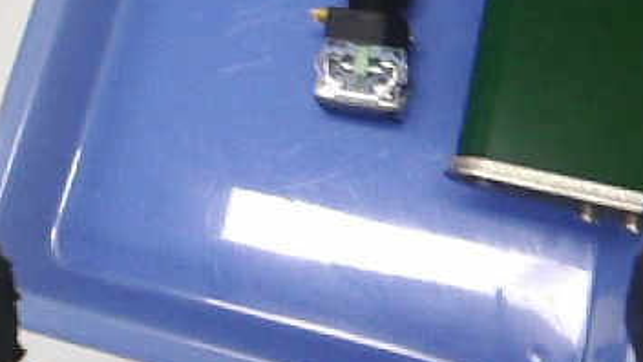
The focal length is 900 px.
axial distance tip to the blue tray located at (200, 223): 223 millimetres.
L/R of the blue tray located at (200, 223) w.r.t. gripper: Left.
